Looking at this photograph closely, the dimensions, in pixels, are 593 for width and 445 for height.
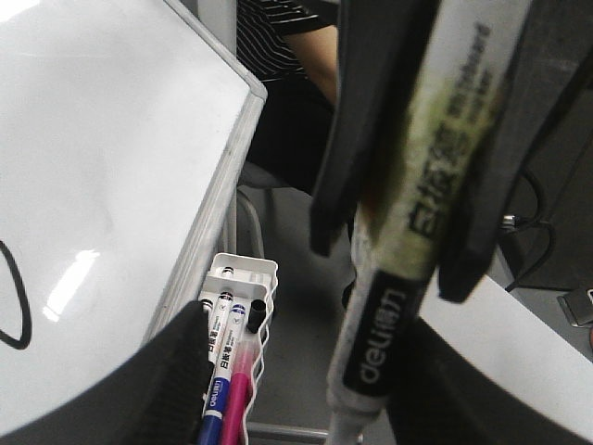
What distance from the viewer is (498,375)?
0.40 meters

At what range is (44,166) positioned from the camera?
23.5cm

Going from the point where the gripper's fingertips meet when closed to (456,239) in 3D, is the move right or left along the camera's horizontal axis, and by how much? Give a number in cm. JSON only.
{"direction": "right", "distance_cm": 3.0}

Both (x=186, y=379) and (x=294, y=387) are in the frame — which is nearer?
(x=186, y=379)

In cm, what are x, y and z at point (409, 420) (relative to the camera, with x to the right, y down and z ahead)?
(2.3, 4.3, 9.3)

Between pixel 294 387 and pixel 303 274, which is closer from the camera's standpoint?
pixel 294 387

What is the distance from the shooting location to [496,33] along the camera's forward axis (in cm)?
7.9

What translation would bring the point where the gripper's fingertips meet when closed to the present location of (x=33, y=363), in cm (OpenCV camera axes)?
(-10.5, 3.1, 6.8)

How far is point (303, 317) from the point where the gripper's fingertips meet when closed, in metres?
1.18

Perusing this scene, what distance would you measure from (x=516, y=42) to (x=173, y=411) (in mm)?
88

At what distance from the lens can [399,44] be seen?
87 mm

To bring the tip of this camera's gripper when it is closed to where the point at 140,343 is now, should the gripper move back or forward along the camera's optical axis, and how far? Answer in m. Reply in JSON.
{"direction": "forward", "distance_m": 0.107}

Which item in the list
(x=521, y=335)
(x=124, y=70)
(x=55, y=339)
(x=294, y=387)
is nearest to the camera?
(x=55, y=339)

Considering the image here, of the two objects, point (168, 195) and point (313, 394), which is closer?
point (168, 195)

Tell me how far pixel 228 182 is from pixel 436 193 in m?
0.27

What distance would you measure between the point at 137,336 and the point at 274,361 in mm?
955

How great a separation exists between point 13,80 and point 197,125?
0.14 metres

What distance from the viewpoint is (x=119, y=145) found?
0.28 metres

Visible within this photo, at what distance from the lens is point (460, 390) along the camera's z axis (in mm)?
77

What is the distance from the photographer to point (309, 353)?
1181 millimetres

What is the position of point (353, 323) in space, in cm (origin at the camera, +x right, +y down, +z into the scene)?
(1.2, 2.5, 9.5)

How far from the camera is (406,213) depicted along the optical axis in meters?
0.09

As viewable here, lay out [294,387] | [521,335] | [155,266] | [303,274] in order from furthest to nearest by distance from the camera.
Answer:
[303,274]
[294,387]
[521,335]
[155,266]

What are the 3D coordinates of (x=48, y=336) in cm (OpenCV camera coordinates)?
(-10.4, 5.6, 19.4)

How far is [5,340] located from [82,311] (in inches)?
1.37

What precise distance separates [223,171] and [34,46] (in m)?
0.14

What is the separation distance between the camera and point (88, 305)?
0.21 meters
